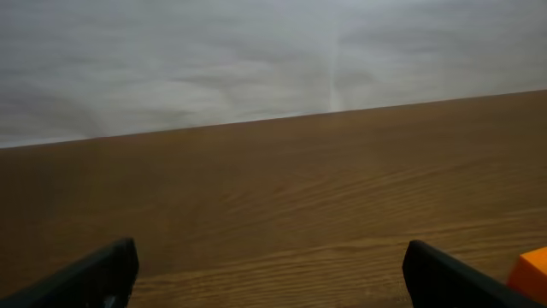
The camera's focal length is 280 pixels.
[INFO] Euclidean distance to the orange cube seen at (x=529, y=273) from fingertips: 23.5 centimetres
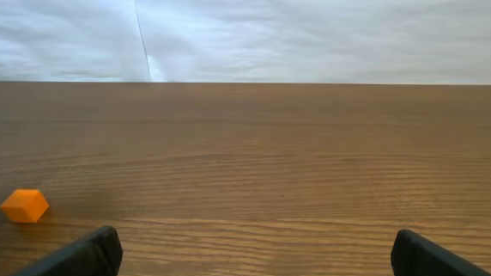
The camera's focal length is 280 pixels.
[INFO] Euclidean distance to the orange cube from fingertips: 31.5 centimetres
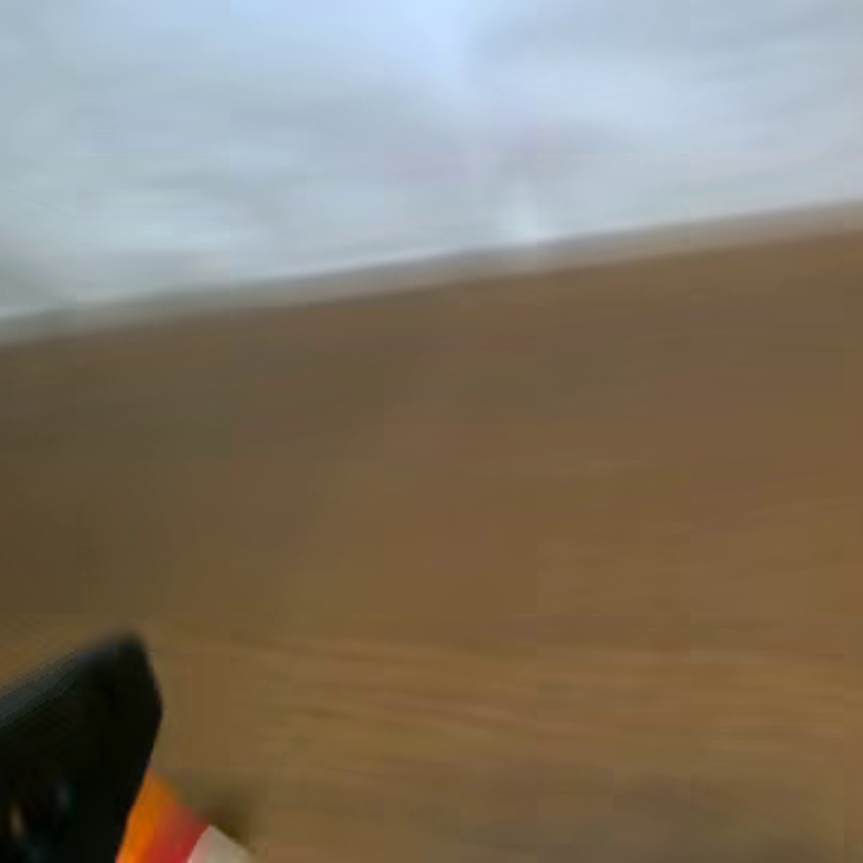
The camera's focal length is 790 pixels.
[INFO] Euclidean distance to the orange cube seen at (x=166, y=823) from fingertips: 26.6 centimetres
